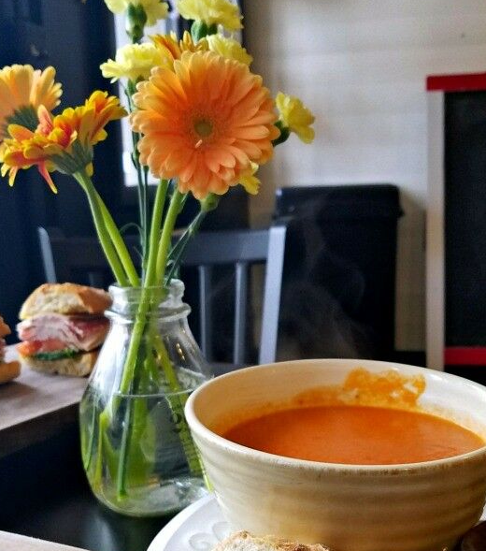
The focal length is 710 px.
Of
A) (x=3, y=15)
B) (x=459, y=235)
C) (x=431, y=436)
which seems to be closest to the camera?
(x=431, y=436)

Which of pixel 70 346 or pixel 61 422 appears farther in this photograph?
pixel 70 346

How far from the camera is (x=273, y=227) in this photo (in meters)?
1.47

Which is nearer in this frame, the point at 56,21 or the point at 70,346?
the point at 70,346

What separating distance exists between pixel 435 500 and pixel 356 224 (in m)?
2.74

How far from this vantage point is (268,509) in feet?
1.64

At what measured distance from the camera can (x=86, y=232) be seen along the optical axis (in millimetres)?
2239

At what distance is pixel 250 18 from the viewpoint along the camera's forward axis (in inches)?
142

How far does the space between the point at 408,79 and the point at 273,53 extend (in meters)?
0.69

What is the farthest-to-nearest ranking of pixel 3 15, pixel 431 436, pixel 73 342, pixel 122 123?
pixel 122 123
pixel 3 15
pixel 73 342
pixel 431 436

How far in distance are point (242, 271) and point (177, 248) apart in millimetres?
772

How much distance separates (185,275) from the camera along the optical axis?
2.66 meters

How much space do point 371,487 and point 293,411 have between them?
0.23 m

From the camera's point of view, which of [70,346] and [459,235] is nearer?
[70,346]

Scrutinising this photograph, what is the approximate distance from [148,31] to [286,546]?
109 inches

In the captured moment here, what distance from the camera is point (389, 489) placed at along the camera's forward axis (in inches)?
18.0

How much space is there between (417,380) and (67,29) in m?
1.83

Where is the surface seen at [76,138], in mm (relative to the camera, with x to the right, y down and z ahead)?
(-147, -120, 639)

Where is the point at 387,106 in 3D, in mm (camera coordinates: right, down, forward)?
(705, -823, 3475)

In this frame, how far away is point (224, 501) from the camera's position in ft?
1.77

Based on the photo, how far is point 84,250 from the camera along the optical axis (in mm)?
1578

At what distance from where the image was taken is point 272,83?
361 centimetres

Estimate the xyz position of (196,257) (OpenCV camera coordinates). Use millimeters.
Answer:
(-99, -37, 1529)
